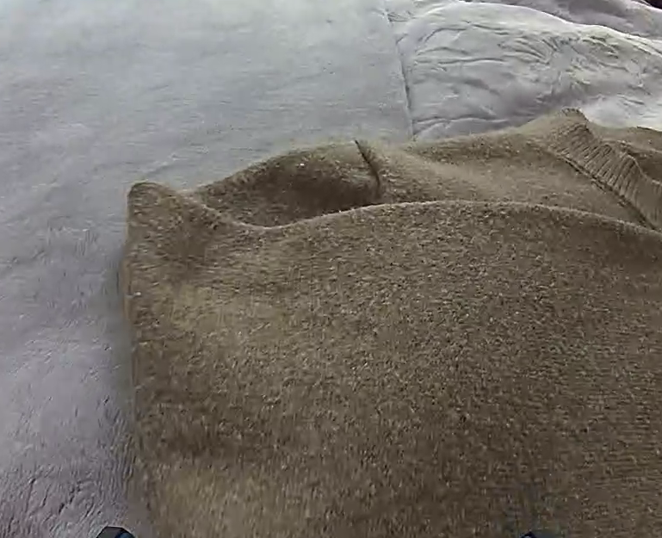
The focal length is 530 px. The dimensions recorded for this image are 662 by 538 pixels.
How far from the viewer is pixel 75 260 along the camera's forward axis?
0.525 ft

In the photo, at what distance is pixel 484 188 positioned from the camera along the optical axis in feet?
0.615

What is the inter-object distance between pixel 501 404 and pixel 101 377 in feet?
0.347

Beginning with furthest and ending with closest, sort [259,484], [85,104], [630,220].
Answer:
1. [85,104]
2. [630,220]
3. [259,484]

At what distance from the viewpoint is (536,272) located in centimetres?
15.7

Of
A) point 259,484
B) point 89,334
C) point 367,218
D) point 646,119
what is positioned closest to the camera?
point 259,484

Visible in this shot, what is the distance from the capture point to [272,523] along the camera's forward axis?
3.76 inches

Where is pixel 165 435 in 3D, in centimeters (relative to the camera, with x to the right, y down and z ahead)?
(-3.6, 3.5, 10.7)

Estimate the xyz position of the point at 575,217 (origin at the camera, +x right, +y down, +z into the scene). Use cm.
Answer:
(8.5, -2.2, 17.4)

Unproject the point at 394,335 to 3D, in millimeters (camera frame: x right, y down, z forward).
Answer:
(16, 17, 134)

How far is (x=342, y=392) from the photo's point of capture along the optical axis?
0.120m

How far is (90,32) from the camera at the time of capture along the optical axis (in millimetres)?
266

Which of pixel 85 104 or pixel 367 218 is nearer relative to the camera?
pixel 367 218

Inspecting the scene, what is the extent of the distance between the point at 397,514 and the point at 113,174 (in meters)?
0.158

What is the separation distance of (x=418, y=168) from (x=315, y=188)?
39 mm

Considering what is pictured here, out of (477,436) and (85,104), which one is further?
(85,104)

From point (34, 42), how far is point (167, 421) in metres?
0.260

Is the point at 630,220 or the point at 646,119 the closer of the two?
the point at 630,220

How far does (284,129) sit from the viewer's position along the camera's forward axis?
0.732 ft

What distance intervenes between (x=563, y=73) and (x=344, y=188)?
0.193 m

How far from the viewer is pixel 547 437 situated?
12.2cm

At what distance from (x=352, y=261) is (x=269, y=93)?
124 mm

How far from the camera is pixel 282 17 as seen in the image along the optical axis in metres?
0.306
